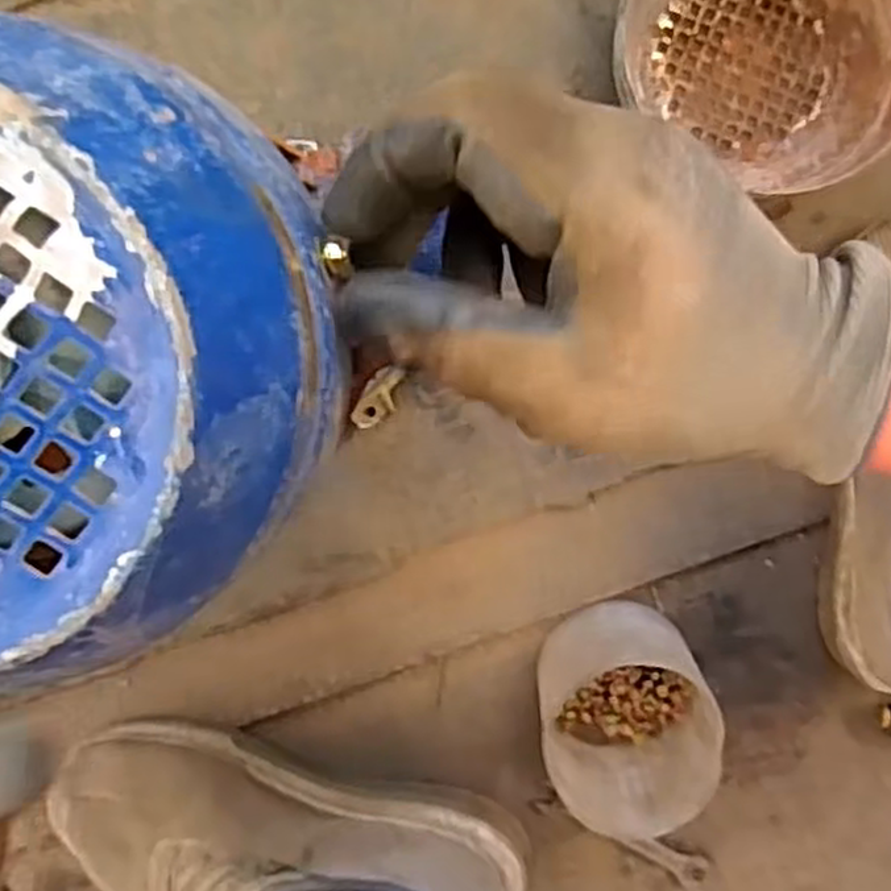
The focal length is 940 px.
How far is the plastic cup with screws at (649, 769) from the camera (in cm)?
60.3
